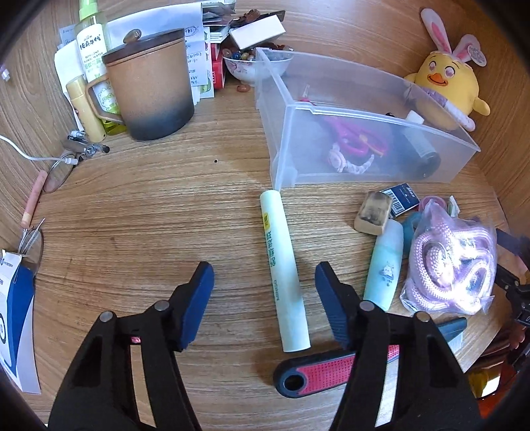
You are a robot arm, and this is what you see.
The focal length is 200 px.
width check, the pale green tube located at (284, 271) vs 0.04 meters: is it wider
(yes/no) Answer: no
Give the 3D distance separating the red-and-black knife handle located at (317, 371) and the light-blue bottle located at (384, 265). Tell me briefly. Answer: Around 0.080 meters, point to point.
Could you figure out which of the red-and-black knife handle located at (317, 371) and the light-blue bottle located at (384, 265) is farther away? Answer in a sentence. Answer: My answer is the light-blue bottle.
Kindly provide the distance between the lidded brown mug located at (149, 86) and the pale green tube located at (284, 271). Tell me briefly. Answer: approx 0.195 meters
